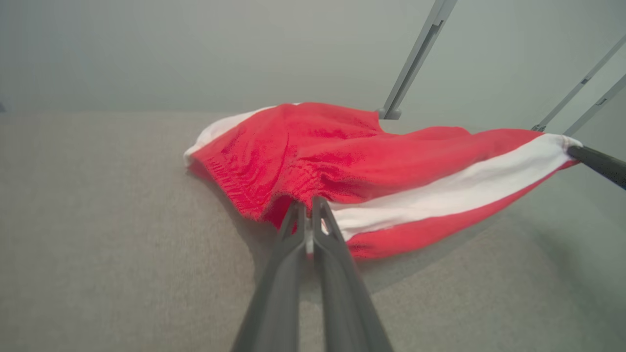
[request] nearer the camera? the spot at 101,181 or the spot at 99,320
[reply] the spot at 99,320
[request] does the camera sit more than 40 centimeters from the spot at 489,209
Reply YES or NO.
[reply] NO
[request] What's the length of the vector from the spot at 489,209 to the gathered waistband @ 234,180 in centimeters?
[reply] approximately 20.3 centimeters
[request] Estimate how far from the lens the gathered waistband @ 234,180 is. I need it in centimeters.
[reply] approximately 18.7 centimeters
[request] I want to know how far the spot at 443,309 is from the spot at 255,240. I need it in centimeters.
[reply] approximately 16.3 centimeters
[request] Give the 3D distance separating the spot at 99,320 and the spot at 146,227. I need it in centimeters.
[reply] approximately 6.3 centimeters
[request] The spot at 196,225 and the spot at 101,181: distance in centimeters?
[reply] approximately 8.7 centimeters
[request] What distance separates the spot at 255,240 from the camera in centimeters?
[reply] approximately 18.7 centimeters
